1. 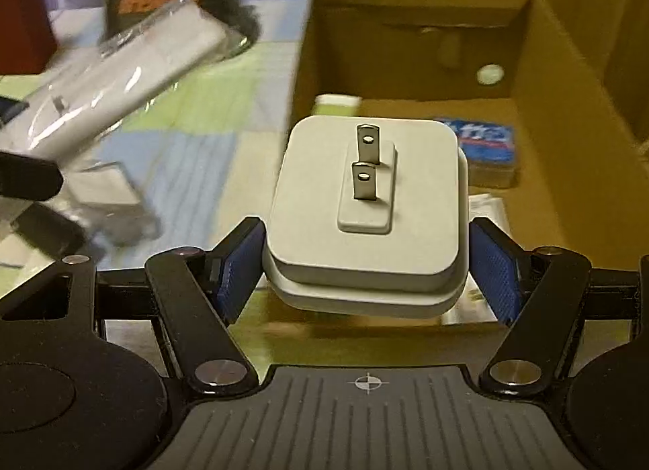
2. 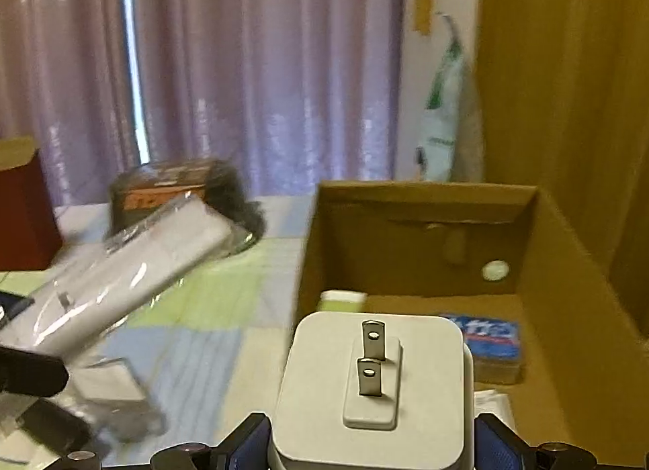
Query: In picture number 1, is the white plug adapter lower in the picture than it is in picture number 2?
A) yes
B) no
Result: B
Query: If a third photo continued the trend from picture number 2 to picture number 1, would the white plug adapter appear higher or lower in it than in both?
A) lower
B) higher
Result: B
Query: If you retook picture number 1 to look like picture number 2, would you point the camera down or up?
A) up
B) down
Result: A
